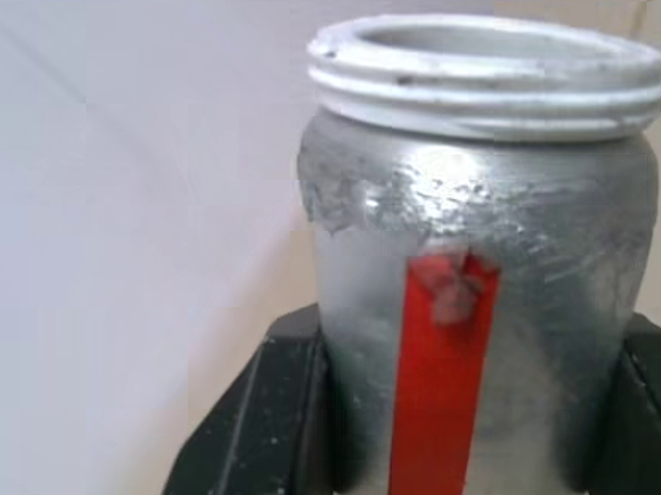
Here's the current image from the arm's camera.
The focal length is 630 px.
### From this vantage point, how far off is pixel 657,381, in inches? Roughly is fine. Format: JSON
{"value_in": 3}

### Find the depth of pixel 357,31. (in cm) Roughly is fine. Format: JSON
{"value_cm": 8}

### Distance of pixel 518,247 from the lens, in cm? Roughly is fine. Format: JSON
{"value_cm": 6}

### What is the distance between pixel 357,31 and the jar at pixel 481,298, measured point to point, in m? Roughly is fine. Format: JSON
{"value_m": 0.04}

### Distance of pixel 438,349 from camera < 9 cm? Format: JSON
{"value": true}

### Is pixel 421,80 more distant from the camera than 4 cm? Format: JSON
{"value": true}

